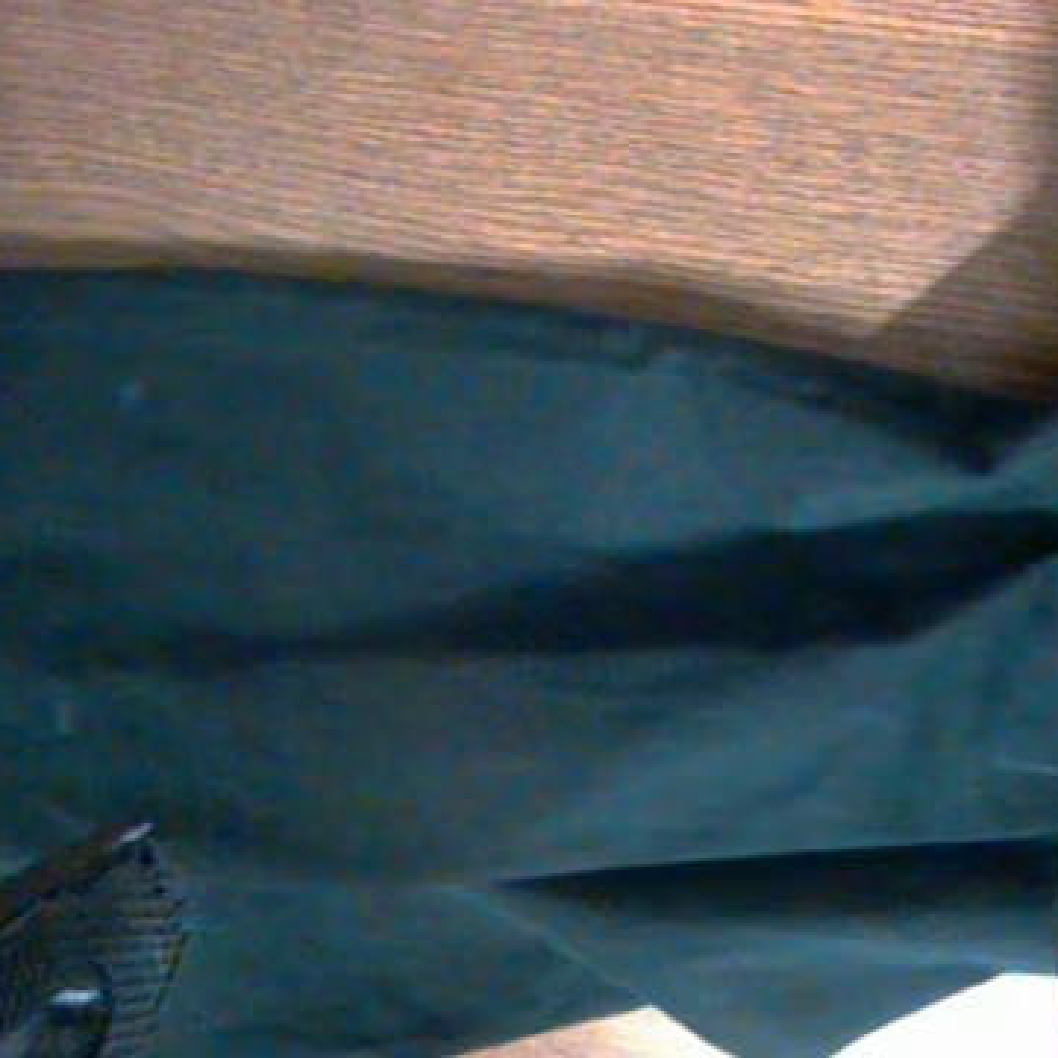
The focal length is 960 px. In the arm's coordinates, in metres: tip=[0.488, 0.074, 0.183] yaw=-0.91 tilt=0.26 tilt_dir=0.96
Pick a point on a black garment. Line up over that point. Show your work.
Black garment: at (618, 656)
Spot straight below the gripper: (674, 532)
Error right in the image ≈ -0.016 m
Error up in the image ≈ -0.037 m
Image right, in the arm's axes = (cos(yaw), sin(yaw)) = (cos(-0.91), sin(-0.91)) = (0.614, -0.790)
Image up, in the arm's axes = (-sin(yaw), cos(yaw)) = (0.790, 0.614)
Move = error right × image right + error up × image up = -0.016 × (0.614, -0.790) + (-0.037) × (0.790, 0.614) = (-0.039, -0.010) m
Goal = tip + move = (0.488, 0.074) + (-0.039, -0.010) = (0.449, 0.064) m
Length of the move = √((-0.039)² + (-0.010)²) = 0.040 m
Lined up already (within 0.02 m)? 0.040 ≥ 0.02, so no
